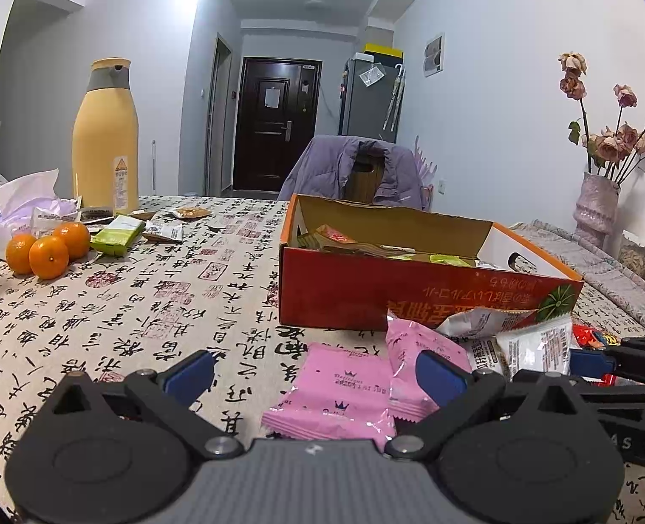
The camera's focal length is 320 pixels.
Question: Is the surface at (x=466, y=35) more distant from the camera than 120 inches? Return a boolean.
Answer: False

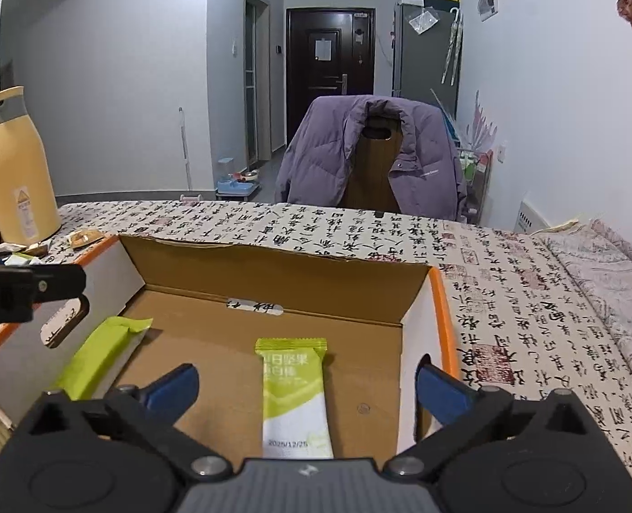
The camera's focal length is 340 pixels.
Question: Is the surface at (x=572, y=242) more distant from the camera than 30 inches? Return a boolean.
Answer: False

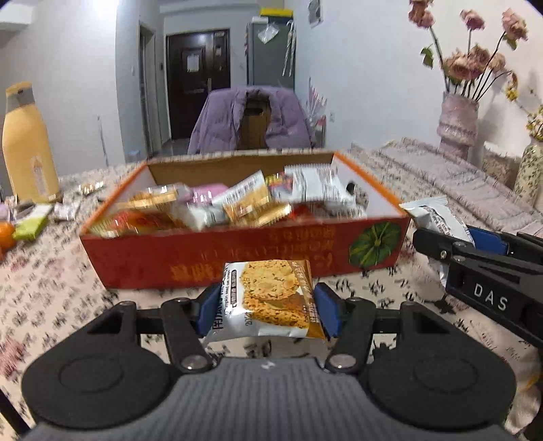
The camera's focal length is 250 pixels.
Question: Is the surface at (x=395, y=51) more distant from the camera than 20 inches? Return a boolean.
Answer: True

